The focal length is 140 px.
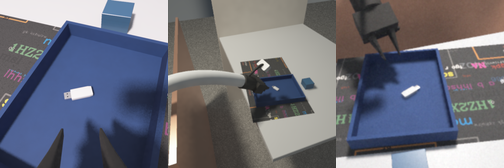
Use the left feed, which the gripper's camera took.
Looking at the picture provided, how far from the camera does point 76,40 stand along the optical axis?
306 millimetres

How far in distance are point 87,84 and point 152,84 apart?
0.379ft

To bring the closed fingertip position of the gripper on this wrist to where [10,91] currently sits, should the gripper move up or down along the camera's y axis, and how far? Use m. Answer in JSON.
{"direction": "up", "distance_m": 0.037}

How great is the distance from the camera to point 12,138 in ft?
0.686

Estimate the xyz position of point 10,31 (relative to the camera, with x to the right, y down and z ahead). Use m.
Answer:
(-0.184, -0.133, 0.342)

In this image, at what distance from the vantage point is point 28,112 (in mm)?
229

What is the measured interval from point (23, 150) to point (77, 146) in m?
0.079

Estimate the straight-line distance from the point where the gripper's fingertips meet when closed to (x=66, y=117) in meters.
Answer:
0.080

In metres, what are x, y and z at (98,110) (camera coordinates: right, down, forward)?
(0.023, 0.044, 0.223)

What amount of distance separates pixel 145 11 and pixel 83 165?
37.5 cm

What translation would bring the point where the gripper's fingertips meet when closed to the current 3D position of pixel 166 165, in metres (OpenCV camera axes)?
(0.114, 0.059, 0.039)

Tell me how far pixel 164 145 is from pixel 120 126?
0.214 feet

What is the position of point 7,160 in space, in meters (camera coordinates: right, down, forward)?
(-0.109, 0.108, 0.195)

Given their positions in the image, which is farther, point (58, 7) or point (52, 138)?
point (58, 7)

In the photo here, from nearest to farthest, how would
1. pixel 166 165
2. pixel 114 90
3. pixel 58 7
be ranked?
1. pixel 166 165
2. pixel 114 90
3. pixel 58 7

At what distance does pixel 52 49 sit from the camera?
0.266 meters

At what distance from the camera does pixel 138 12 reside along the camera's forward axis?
34.9 cm

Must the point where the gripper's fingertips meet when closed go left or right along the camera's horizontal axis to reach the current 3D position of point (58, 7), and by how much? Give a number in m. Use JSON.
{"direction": "left", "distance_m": 0.070}

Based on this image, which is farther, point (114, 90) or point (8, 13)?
point (8, 13)

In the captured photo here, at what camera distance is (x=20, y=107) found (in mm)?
231

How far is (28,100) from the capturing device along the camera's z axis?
240 mm

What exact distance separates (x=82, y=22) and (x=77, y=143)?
0.918 feet

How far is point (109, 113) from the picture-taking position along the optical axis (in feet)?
0.720

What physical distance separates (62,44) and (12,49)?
0.116 meters

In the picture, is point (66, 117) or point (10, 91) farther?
point (10, 91)

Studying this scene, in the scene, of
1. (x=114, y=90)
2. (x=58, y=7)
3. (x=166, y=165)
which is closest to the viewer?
(x=166, y=165)

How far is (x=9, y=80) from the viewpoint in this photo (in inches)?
10.53
